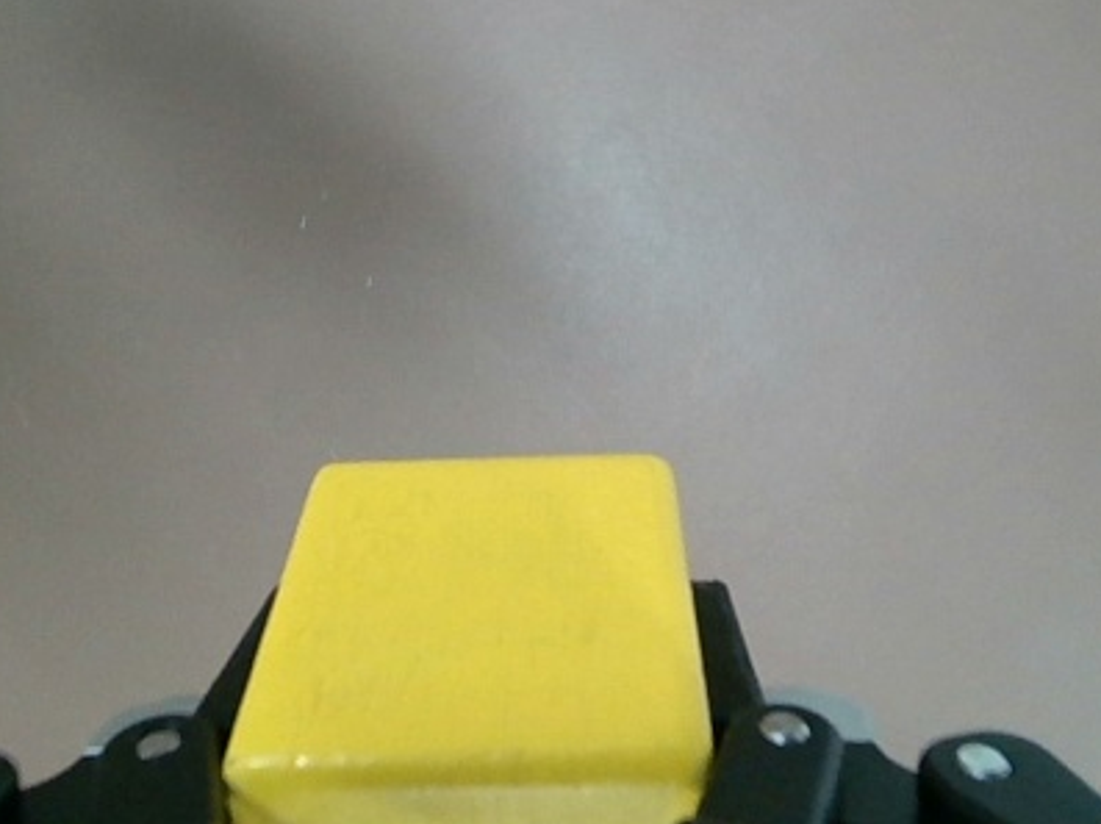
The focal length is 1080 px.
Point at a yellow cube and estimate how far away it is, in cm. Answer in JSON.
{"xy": [464, 653], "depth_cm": 12.6}
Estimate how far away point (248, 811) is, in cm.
11.3
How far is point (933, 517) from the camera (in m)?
0.510
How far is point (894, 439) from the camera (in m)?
0.503
